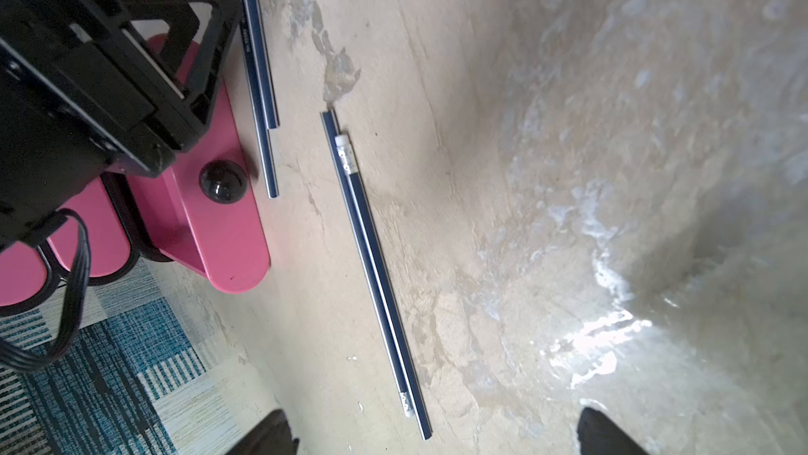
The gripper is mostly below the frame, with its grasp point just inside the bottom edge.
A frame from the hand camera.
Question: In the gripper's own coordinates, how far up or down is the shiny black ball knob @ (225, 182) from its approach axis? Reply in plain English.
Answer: The TCP, moving up or down in the gripper's own frame to center on the shiny black ball knob @ (225, 182), needs to go 0.023m up.

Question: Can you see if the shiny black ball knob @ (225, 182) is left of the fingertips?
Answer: Yes

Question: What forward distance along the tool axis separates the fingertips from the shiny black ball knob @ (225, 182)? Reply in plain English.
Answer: Only counting the approach direction, the shiny black ball knob @ (225, 182) is forward of the fingertip plane by 0.166m.

